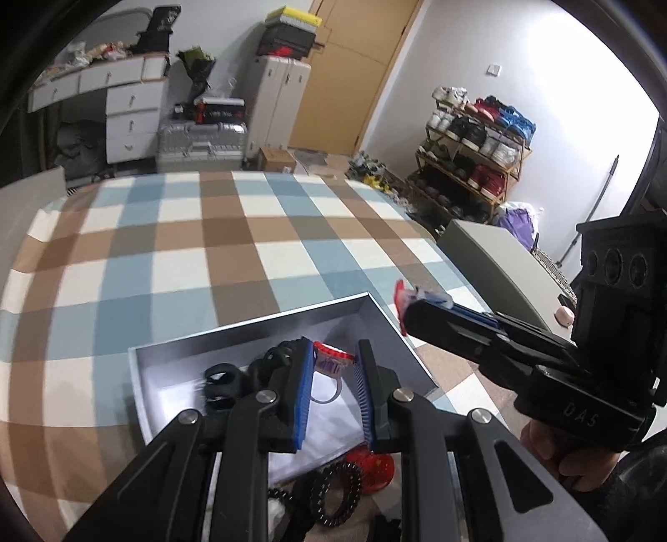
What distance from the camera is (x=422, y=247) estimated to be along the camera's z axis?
0.45 metres

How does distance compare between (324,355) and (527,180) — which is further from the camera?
(527,180)

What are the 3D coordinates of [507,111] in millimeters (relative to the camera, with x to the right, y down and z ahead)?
(979, -982, 949)

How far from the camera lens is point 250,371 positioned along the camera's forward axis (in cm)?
15.7

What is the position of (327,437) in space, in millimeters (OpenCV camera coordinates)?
(-5, 119, 174)

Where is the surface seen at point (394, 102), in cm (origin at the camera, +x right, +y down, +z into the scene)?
(54.2, -163.8, 183.7)

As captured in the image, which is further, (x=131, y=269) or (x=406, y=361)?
(x=131, y=269)

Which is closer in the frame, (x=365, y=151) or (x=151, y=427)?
(x=151, y=427)

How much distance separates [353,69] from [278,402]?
2371 millimetres

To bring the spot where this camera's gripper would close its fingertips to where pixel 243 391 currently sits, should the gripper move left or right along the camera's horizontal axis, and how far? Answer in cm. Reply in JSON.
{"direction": "left", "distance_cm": 6.0}

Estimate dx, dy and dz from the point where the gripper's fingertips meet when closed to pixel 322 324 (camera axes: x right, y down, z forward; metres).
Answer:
(-0.010, -0.002, 0.078)

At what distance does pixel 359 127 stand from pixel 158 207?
228.9 centimetres

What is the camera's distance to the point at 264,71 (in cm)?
99.3

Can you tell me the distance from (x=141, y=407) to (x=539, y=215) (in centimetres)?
167.9

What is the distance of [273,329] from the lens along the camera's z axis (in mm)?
176

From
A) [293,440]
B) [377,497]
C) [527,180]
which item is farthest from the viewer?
[527,180]

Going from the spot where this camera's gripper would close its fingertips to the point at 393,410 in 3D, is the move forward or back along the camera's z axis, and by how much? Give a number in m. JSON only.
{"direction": "back", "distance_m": 0.056}

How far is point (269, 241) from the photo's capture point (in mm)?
320

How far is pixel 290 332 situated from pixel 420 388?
108 millimetres

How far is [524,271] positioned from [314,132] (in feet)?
6.75

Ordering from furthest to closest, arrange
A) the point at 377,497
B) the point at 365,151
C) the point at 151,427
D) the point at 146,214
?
the point at 365,151, the point at 146,214, the point at 377,497, the point at 151,427

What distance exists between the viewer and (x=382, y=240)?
0.41 meters

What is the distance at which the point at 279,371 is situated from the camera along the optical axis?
96 mm

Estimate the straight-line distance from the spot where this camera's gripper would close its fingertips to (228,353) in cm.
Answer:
8.4

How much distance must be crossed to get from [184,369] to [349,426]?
0.14m

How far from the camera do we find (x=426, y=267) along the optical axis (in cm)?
40.0

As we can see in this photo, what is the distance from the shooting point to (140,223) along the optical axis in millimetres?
263
